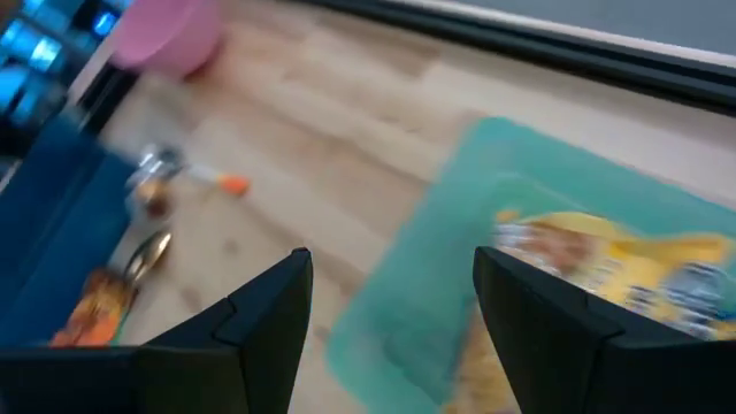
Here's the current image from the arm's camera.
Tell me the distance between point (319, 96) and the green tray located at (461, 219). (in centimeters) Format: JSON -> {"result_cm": 20.7}
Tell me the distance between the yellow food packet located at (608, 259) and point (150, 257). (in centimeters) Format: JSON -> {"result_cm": 43.1}
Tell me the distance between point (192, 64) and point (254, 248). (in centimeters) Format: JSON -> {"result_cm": 27.2}
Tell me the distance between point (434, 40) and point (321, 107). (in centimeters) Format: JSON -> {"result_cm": 12.8}
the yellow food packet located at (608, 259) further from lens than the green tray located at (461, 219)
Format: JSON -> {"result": false}
